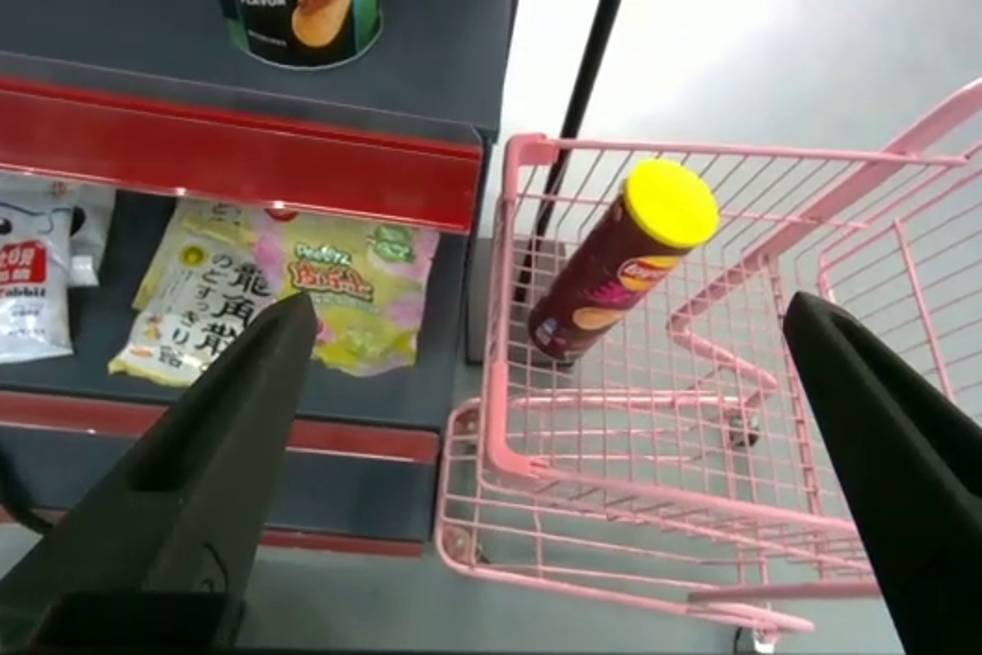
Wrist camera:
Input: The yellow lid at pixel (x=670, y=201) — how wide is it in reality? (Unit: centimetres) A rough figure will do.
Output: 7 centimetres
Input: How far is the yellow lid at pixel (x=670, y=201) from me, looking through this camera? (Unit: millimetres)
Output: 409 millimetres
